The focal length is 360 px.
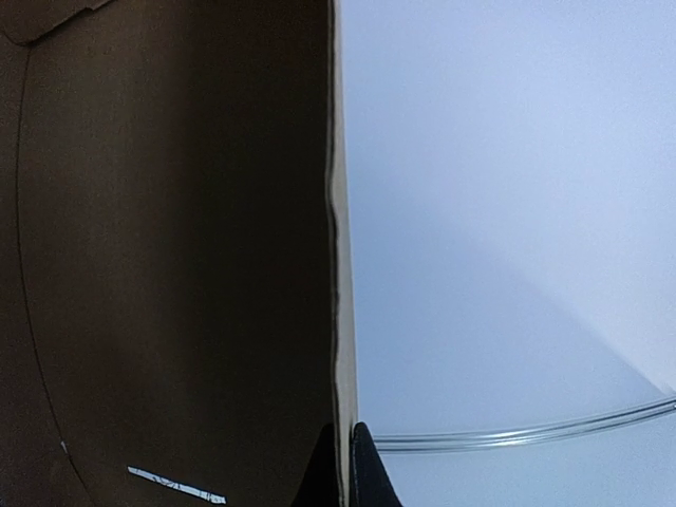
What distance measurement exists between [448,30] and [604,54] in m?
0.28

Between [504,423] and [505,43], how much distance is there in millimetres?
735

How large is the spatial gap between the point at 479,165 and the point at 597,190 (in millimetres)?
223

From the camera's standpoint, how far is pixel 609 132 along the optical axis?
0.46 metres

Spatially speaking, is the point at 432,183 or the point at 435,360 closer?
the point at 432,183

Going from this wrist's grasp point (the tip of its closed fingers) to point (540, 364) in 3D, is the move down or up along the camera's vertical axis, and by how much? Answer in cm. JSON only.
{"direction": "down", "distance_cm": 17.0}

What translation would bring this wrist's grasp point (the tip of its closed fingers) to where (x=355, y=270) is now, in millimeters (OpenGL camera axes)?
(25, 20, -514)

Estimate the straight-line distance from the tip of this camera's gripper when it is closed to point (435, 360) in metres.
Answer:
0.59

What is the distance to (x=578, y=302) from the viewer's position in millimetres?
562

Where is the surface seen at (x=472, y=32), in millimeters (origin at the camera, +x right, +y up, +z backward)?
(204, 337, -457)

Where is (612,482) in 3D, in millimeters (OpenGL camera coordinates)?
(547, -462, -473)

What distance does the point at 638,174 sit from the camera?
473mm

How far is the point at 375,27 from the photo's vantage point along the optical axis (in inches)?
18.85

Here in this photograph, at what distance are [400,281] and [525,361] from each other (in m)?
0.30

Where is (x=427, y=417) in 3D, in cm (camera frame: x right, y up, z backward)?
(18.4, -34.9, -68.9)

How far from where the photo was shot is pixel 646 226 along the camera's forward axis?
495 millimetres

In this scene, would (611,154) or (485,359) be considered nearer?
(611,154)

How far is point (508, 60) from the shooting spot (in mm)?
462

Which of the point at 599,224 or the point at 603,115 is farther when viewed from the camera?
the point at 599,224

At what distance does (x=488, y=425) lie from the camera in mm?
675

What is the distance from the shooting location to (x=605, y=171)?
1.591 ft

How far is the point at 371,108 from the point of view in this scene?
52.1cm

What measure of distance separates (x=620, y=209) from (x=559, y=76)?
0.26 m

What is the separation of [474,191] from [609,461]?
0.65 metres
